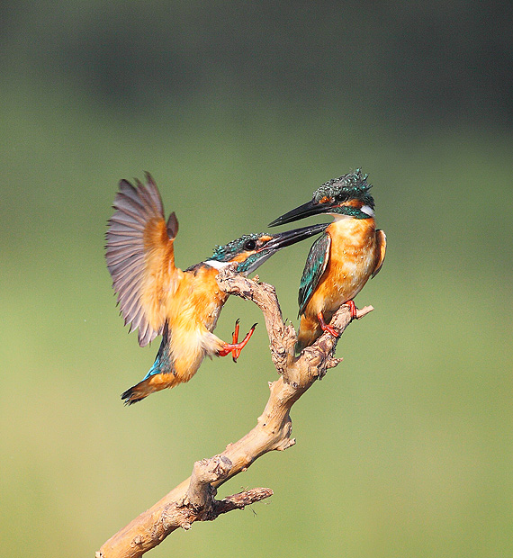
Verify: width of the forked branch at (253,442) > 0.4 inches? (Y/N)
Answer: Y
